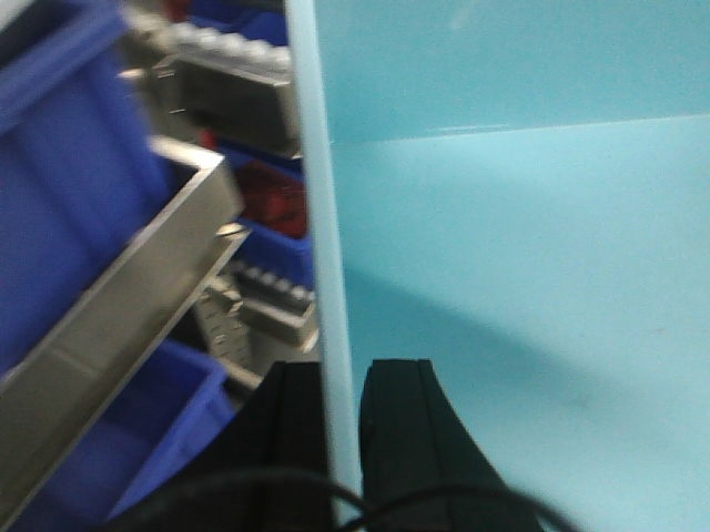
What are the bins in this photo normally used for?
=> Holding and sorting items
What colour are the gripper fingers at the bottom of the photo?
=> Black
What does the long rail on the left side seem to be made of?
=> It seems to be made of metal.
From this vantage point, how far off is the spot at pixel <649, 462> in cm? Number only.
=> 19.2
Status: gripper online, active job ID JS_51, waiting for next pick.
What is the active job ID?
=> The active job ID is JS_51.
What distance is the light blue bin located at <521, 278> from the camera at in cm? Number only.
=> 20.6
